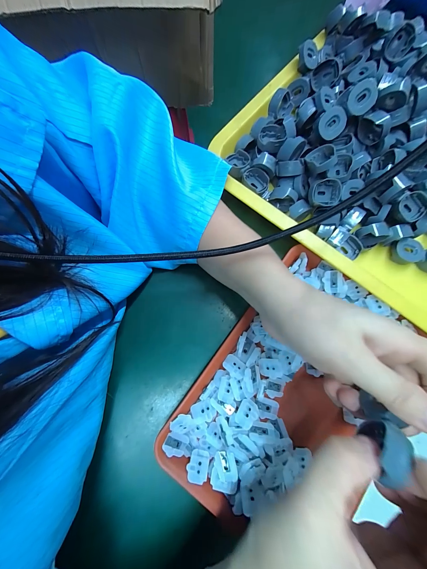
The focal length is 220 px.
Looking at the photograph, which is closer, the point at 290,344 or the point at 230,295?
the point at 290,344

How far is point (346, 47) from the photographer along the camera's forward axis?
25.3cm

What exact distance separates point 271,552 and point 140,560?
14.4 centimetres

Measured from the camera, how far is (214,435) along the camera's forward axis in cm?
19.0

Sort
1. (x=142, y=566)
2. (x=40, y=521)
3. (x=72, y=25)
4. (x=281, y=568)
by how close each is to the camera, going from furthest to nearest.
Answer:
(x=72, y=25), (x=142, y=566), (x=40, y=521), (x=281, y=568)

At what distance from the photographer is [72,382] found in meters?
0.153

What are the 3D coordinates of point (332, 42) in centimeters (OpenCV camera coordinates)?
(14.5, -29.5, 26.6)

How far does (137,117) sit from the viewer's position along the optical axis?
0.189 meters

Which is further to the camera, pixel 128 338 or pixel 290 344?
pixel 128 338

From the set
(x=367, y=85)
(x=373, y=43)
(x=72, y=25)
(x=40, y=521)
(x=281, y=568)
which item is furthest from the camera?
(x=72, y=25)

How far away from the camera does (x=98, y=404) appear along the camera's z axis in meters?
0.186

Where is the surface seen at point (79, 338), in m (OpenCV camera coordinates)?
(-0.104, 0.042, 0.169)

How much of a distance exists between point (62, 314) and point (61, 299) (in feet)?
0.035

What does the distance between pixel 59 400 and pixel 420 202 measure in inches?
13.67

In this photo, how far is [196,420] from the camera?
0.612 feet

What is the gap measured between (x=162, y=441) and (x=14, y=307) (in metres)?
0.149

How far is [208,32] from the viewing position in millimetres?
476

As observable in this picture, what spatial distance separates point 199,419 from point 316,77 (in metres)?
0.376

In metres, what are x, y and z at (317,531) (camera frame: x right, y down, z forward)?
(0.046, 0.109, 0.096)

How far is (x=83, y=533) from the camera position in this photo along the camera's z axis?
17.8cm

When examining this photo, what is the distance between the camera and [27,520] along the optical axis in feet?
0.446

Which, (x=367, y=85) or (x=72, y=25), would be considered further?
(x=72, y=25)

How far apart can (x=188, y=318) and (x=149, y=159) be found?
6.32 inches
